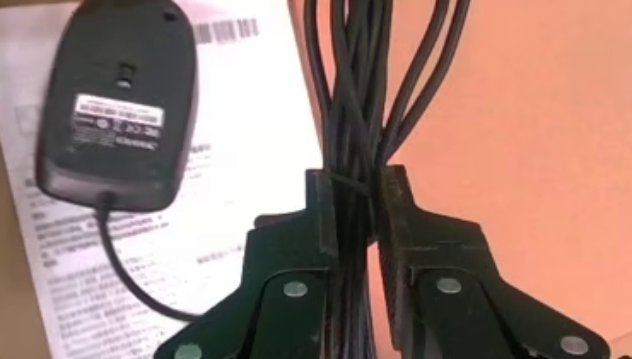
### Where in the image can you see a mouse? Don't guess: give "missing" if it isn't shown.
(117,96)

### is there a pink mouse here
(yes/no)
No

